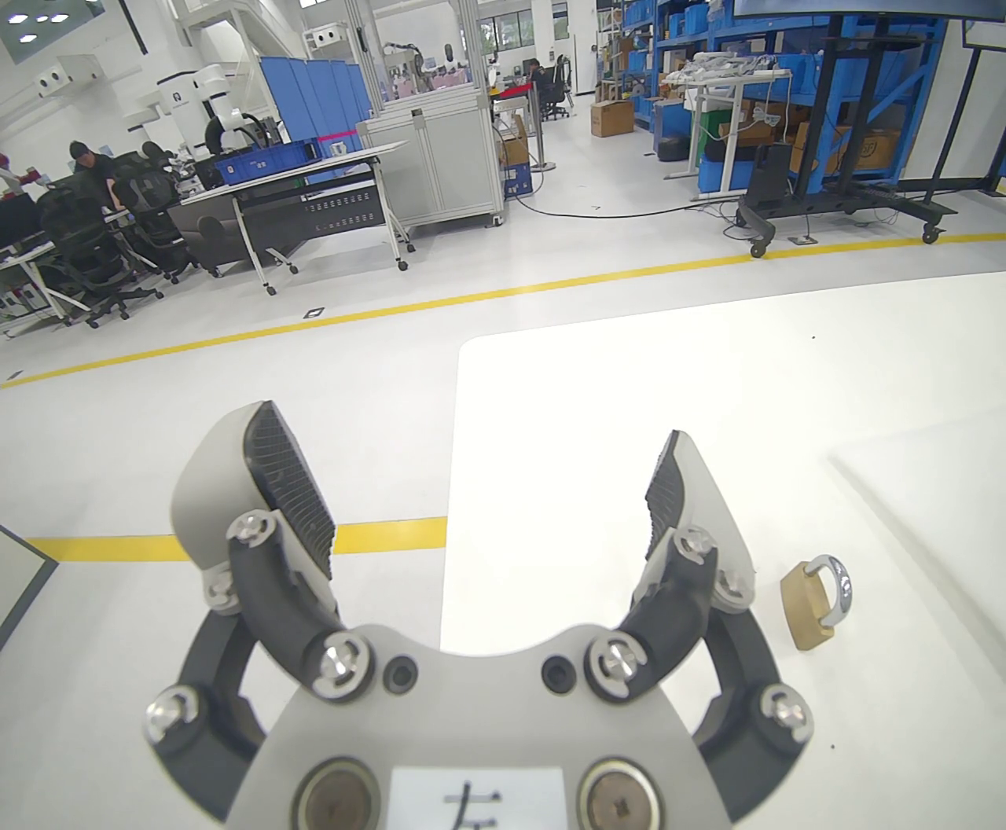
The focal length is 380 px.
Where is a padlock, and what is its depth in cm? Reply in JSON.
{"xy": [812, 621], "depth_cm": 20.9}
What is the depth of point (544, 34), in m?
5.87
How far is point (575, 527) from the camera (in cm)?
30.6
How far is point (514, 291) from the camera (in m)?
2.16
